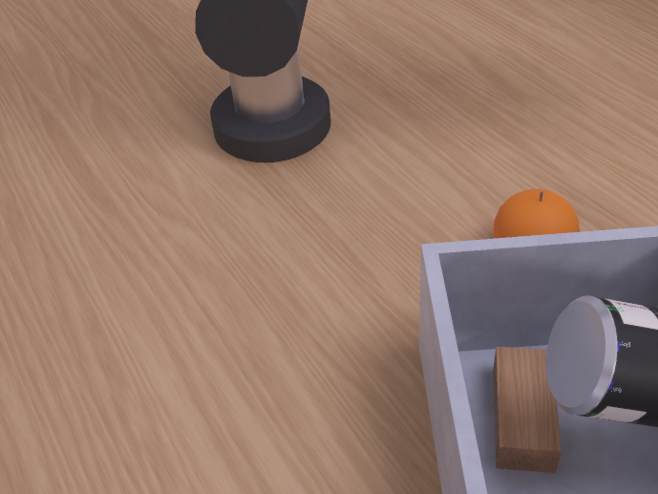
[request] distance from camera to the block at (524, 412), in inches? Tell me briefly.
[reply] About 22.9 inches.
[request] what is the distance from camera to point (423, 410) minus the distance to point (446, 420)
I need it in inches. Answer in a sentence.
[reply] Point (423, 410) is farther by 4.4 inches.
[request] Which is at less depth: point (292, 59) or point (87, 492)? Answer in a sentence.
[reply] Point (87, 492) is closest.
